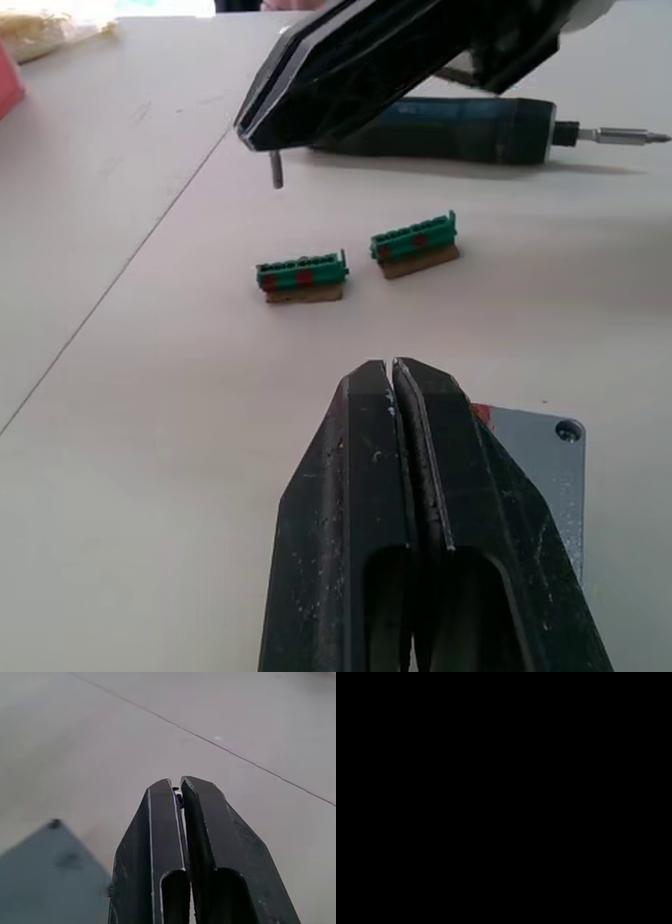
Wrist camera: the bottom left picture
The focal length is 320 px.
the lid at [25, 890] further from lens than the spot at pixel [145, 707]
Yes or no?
no
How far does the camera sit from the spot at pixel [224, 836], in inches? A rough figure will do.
3
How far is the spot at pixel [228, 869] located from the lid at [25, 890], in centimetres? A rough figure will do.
14
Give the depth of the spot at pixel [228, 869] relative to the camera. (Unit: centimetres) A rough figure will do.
6
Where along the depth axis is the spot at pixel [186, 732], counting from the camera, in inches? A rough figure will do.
14
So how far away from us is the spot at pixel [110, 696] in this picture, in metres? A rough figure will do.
0.42
